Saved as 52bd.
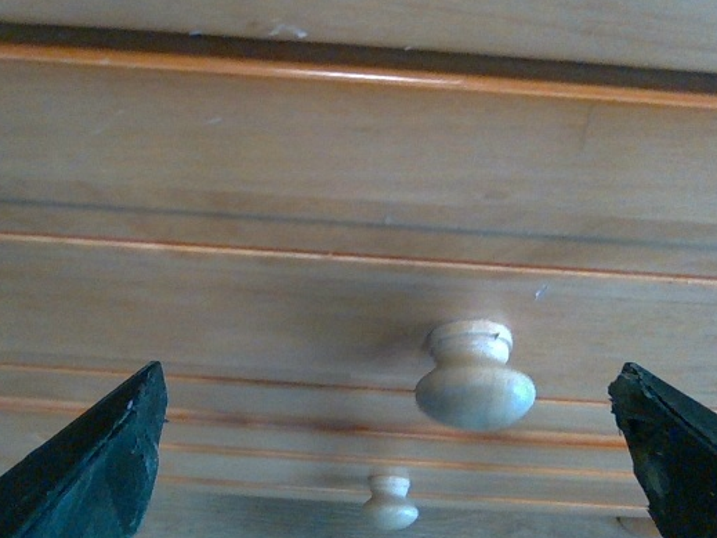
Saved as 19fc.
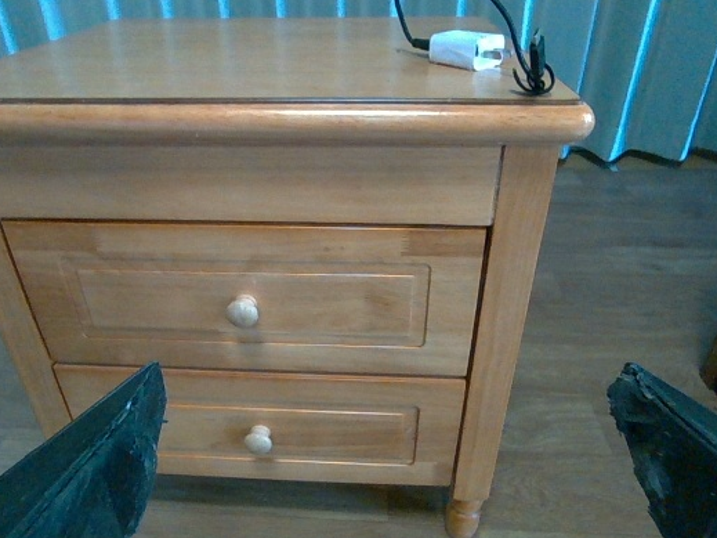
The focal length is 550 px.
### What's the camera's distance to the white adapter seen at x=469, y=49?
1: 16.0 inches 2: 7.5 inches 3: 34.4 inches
1: 16.0 inches

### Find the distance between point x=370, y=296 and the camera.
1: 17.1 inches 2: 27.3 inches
1: 17.1 inches

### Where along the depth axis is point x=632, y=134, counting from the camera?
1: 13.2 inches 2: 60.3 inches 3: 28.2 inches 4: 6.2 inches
2: 60.3 inches

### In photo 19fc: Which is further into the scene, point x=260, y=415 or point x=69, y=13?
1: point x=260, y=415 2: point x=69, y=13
2: point x=69, y=13

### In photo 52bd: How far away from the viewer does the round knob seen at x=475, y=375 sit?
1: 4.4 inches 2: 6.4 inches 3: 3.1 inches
1: 4.4 inches

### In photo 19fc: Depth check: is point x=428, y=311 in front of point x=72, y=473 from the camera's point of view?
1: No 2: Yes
1: No

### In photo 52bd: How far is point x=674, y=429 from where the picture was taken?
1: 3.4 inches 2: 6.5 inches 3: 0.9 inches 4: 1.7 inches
1: 3.4 inches

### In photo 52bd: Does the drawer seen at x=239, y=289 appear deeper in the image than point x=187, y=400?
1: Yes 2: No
2: No

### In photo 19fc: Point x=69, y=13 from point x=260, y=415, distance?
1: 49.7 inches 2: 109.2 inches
1: 49.7 inches

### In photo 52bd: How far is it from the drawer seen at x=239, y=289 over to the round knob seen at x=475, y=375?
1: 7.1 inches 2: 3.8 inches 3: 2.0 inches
3: 2.0 inches

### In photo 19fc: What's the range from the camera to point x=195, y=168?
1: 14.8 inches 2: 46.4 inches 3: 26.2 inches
1: 14.8 inches

